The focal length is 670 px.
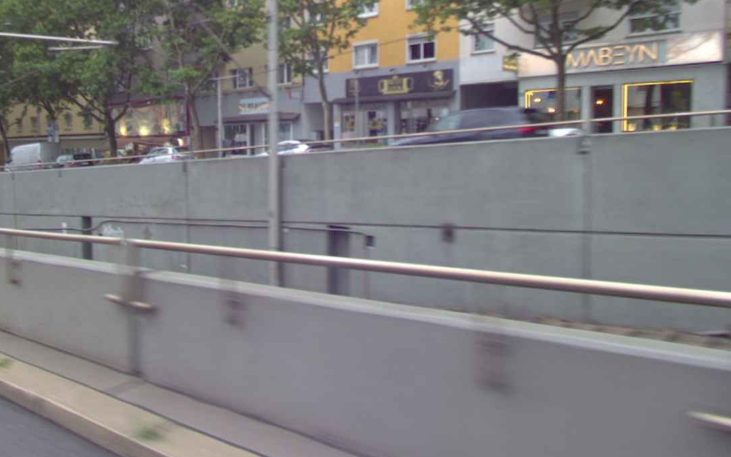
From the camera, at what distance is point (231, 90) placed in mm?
44679

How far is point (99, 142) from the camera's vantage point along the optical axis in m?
55.8

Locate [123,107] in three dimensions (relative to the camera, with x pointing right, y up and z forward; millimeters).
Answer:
(-20032, 9744, 53069)

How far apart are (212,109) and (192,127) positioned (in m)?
2.66

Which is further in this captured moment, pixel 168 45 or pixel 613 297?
pixel 168 45

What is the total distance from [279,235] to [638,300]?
7.29 meters

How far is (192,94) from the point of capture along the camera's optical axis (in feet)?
126

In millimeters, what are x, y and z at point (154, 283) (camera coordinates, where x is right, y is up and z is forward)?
(-5754, -1473, 17882)

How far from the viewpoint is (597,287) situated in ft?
36.1

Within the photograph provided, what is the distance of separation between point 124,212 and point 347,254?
25.6 ft

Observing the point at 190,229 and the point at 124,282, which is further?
the point at 124,282

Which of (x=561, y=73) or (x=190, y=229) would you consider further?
(x=561, y=73)

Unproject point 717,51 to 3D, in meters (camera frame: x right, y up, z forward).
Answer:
(12.88, 6.41, 26.15)

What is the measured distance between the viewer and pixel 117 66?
146ft

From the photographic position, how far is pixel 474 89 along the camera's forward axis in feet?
113

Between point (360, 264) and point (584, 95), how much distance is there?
2592 cm

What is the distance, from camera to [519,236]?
11630 millimetres

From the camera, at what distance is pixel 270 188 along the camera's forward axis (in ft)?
47.9

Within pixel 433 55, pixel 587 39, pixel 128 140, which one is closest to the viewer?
pixel 587 39

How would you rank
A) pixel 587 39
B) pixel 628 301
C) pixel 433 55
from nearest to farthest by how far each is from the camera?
pixel 628 301 < pixel 587 39 < pixel 433 55

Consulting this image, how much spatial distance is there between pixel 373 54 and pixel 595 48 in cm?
1228

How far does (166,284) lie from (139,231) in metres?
1.76

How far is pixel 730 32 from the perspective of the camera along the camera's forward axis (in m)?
26.1
